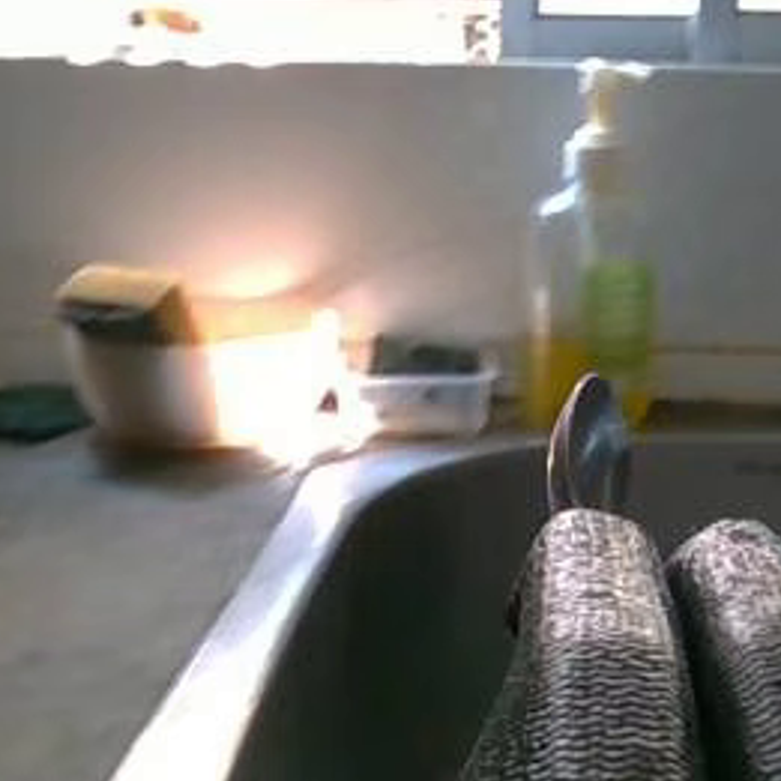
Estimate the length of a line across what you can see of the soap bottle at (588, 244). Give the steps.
Actual span ≈ 5.5 cm
Edges: (534, 242), (642, 246)
Span in pixels = √((642 - 534)² + (246 - 242)²) = 108 px
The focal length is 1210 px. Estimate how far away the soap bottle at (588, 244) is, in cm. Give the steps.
Distance from the camera = focal length × actual span / span in pixels = 1210 × 5.5 / 108 = 61.6 cm
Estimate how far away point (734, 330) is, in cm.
68.5
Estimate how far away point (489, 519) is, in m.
0.602
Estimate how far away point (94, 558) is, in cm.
46.1
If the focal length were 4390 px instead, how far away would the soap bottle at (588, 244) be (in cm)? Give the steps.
Distance from the camera = focal length × actual span / span in pixels = 4390 × 5.5 / 108 = 223.6 cm
